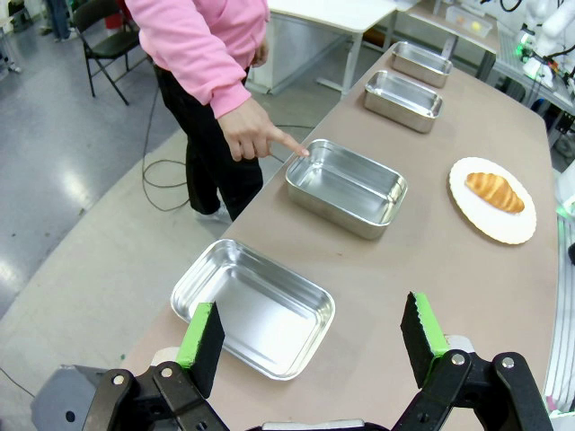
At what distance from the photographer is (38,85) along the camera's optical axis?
227.0 cm

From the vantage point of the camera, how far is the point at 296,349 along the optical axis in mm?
411

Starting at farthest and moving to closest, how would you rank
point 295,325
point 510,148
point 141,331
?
point 141,331, point 510,148, point 295,325

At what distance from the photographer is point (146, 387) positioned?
0.284 feet

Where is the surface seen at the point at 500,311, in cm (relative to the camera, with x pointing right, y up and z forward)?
(34.8, -13.3, 45.9)

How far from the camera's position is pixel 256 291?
0.46 m

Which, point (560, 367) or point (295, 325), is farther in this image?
point (560, 367)

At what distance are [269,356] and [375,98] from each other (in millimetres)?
582

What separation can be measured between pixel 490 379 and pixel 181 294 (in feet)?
1.27

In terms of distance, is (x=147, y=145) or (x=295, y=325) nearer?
(x=295, y=325)

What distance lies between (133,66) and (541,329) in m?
3.11

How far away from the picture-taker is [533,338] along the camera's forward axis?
1.414ft

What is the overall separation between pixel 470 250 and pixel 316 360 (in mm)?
337

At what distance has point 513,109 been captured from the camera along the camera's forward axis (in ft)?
2.81

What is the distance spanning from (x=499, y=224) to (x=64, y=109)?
2891 mm

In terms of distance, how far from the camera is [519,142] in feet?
2.46

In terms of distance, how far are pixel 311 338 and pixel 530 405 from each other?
1.201ft

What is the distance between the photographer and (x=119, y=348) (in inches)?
44.42

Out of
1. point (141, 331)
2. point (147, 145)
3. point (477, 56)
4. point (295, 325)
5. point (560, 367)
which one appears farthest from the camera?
point (477, 56)

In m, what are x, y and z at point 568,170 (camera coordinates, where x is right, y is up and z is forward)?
(0.898, 0.202, 0.778)

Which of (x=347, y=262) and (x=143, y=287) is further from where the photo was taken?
(x=143, y=287)

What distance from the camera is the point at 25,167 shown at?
5.412 ft

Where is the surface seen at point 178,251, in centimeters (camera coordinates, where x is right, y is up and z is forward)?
(-52.8, -9.1, 141.5)
